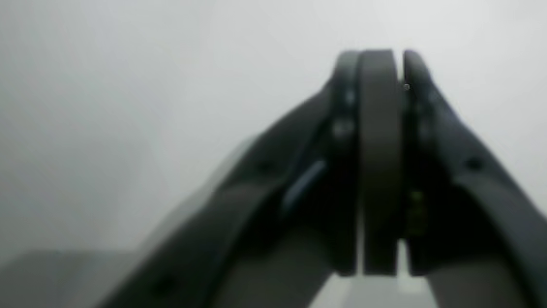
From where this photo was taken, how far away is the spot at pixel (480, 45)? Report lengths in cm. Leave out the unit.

17.5

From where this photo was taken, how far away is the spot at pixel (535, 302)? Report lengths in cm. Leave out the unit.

5.5

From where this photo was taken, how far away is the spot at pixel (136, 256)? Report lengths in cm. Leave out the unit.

18.9

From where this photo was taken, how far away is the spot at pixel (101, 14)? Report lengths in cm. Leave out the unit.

18.6

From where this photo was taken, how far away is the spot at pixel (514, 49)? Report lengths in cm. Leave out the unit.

17.4

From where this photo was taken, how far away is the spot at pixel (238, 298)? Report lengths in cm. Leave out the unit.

7.2

